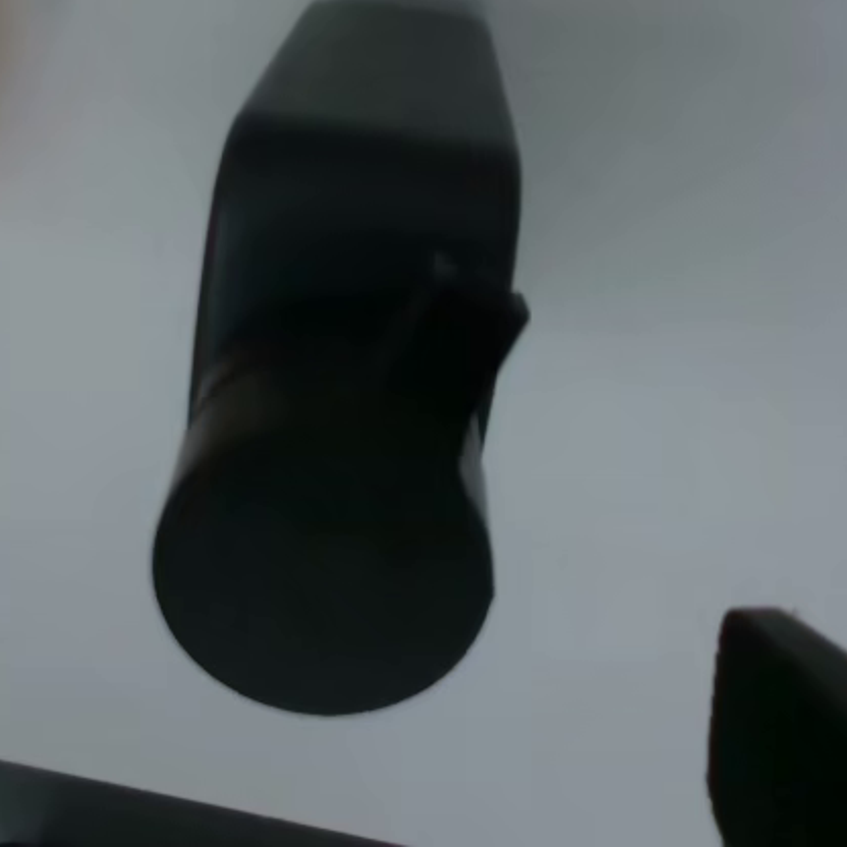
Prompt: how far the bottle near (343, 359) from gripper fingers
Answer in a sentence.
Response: Right now, the bottle near (343, 359) is 31 mm from the gripper tips.

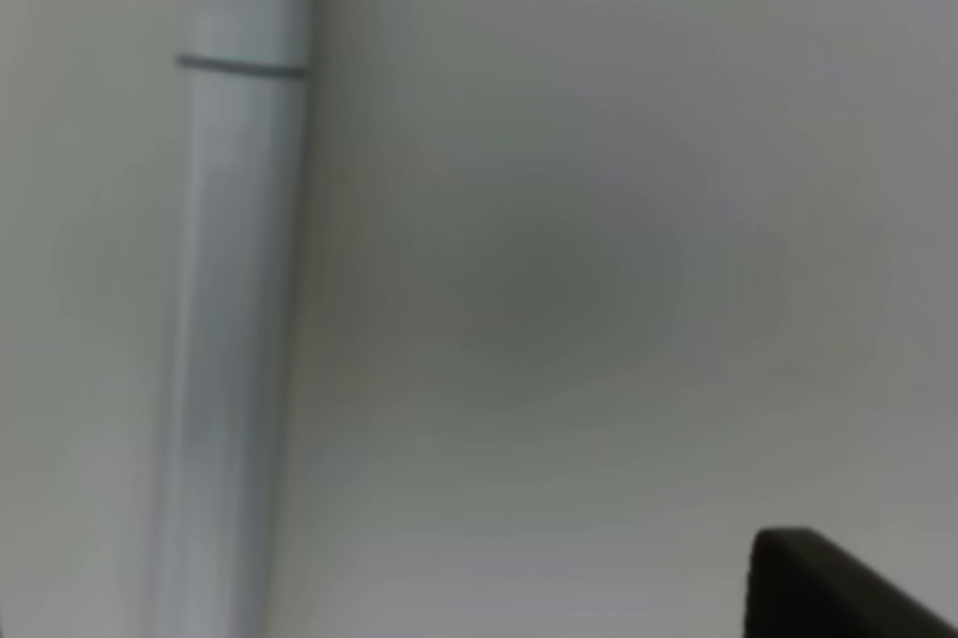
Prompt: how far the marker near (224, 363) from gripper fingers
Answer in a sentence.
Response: Right now, the marker near (224, 363) is 47 mm from the gripper tips.

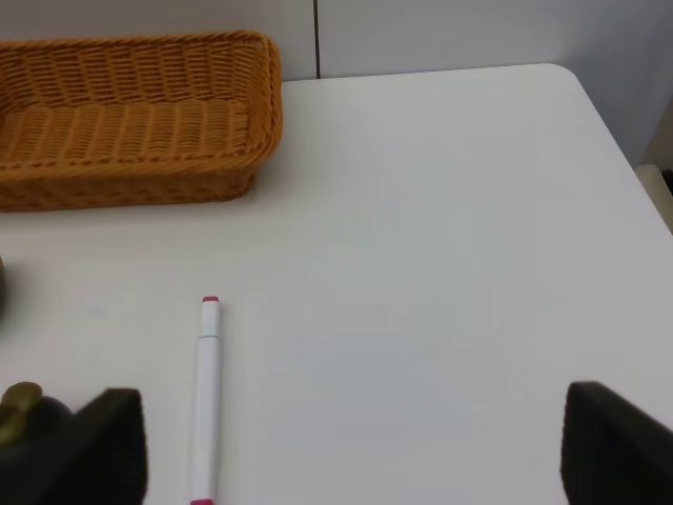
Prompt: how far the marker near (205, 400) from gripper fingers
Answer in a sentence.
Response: Right now, the marker near (205, 400) is 307 mm from the gripper tips.

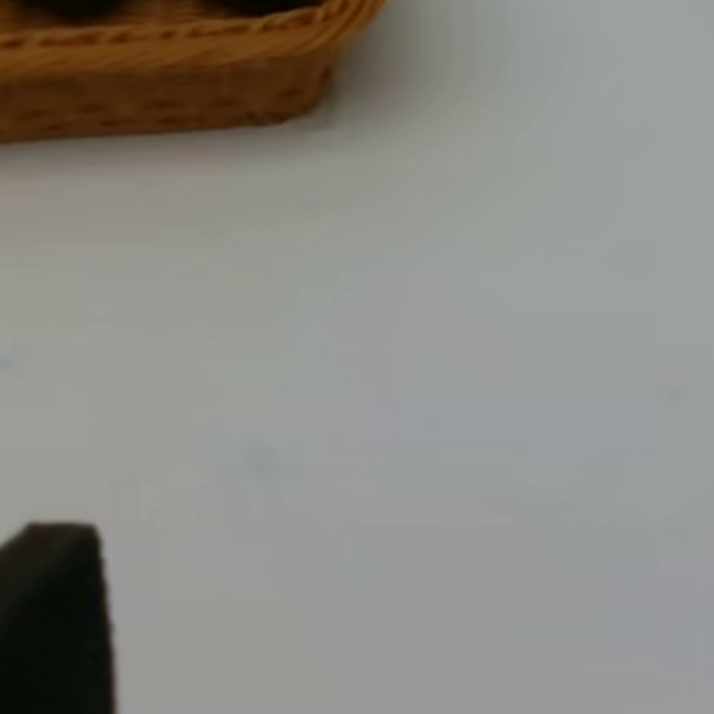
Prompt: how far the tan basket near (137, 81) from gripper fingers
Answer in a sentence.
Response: Right now, the tan basket near (137, 81) is 422 mm from the gripper tips.

